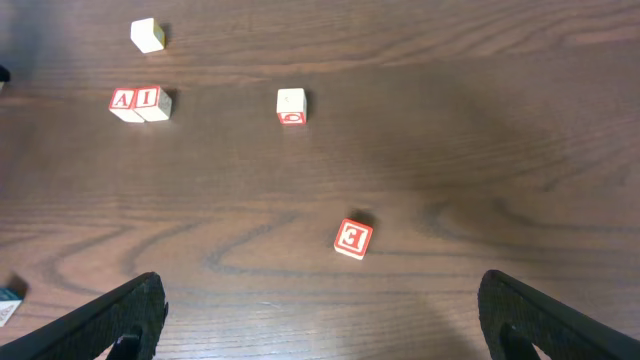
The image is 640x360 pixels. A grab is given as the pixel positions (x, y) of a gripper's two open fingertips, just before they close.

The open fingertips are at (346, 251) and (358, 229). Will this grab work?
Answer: No

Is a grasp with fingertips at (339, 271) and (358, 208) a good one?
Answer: Yes

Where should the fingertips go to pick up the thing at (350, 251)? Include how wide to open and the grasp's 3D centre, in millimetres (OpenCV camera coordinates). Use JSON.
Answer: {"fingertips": [[329, 232], [377, 250]], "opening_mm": 52, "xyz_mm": [37, 64, 334]}

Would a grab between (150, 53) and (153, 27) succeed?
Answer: Yes

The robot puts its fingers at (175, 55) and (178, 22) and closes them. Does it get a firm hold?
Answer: No

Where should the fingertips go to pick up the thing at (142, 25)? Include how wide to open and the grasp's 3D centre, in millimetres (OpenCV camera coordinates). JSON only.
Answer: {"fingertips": [[126, 45], [177, 37]], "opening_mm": 75, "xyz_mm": [-230, -190, 448]}

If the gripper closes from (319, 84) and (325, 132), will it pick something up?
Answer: No

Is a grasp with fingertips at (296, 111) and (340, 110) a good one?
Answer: No

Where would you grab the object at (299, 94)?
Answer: [[272, 110], [315, 111]]

